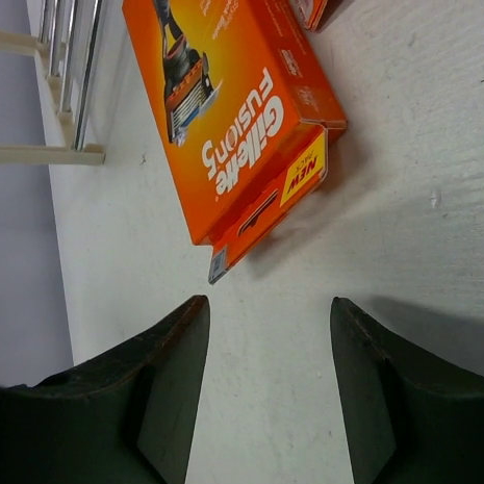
aim check on the orange pack at pixel (248, 111), tolerance 0.7 inches no
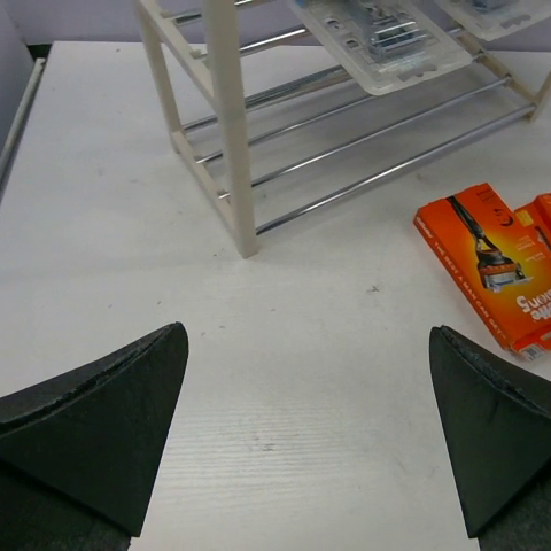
aim check on the white shelf leg at pixel (226, 33), tolerance 1.3 inches no
